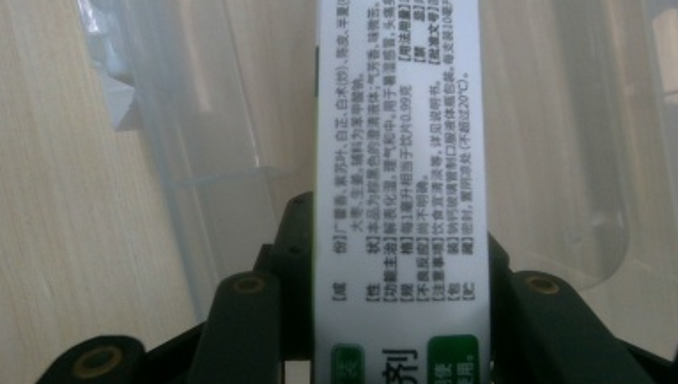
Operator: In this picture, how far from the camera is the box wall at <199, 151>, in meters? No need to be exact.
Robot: Roughly 0.19 m.
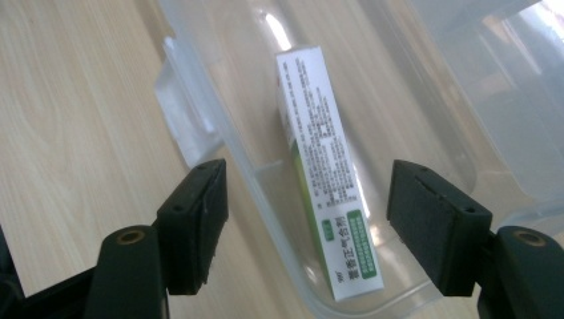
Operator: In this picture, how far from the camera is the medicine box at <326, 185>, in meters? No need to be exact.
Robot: Roughly 0.16 m.
